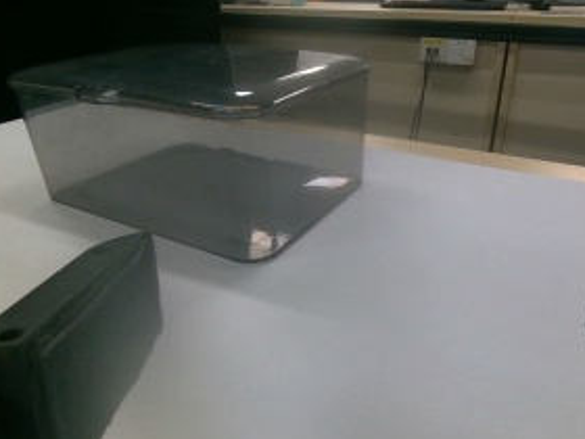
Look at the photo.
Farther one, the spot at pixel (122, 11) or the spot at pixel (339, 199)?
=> The spot at pixel (122, 11)
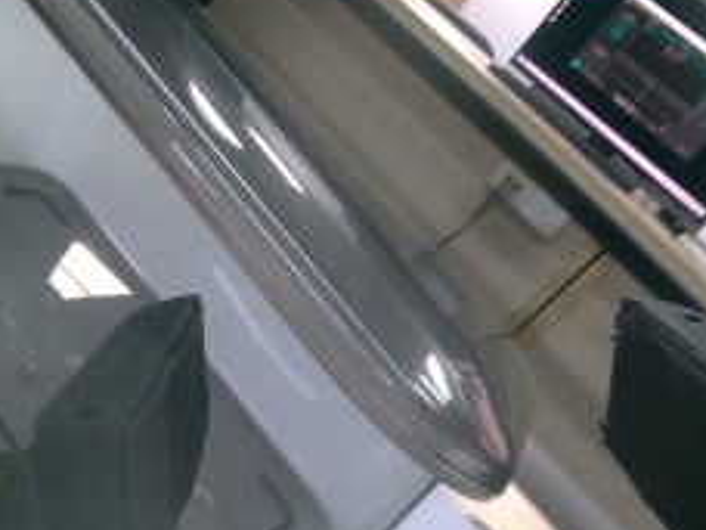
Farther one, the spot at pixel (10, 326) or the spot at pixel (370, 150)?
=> The spot at pixel (370, 150)
